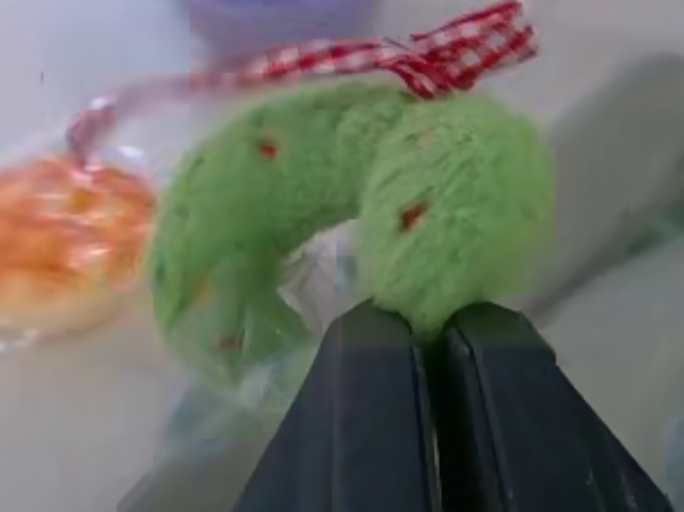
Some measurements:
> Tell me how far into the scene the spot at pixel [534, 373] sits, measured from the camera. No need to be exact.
78 mm
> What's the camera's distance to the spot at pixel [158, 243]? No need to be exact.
122 mm
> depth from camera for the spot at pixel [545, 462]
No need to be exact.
68 mm
